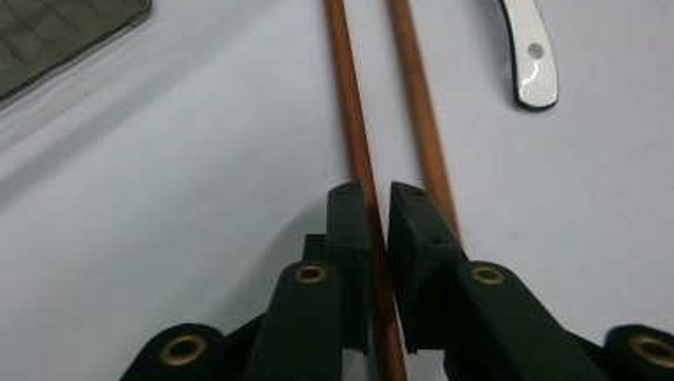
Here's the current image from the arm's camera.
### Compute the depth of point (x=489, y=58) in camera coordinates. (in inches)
5.8 inches

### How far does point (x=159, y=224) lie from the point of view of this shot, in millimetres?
112 millimetres

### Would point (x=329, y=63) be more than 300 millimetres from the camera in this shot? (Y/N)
N

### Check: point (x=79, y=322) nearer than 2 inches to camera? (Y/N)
N

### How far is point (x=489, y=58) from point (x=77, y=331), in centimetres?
16.3 centimetres

